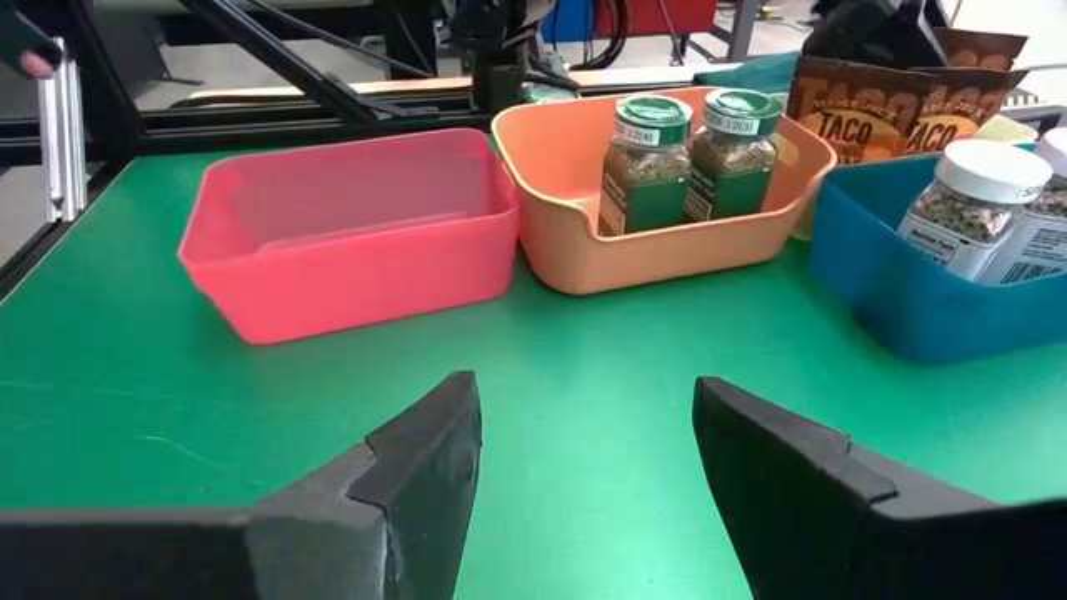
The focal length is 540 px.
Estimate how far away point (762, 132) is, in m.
0.309
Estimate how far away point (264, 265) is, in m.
0.279
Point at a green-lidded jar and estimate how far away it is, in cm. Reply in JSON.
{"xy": [646, 159], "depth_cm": 30.8}
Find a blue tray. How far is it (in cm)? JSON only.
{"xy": [942, 319], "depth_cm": 28.0}
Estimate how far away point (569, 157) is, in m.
0.418
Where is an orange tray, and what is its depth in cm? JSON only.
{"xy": [554, 135], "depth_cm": 40.5}
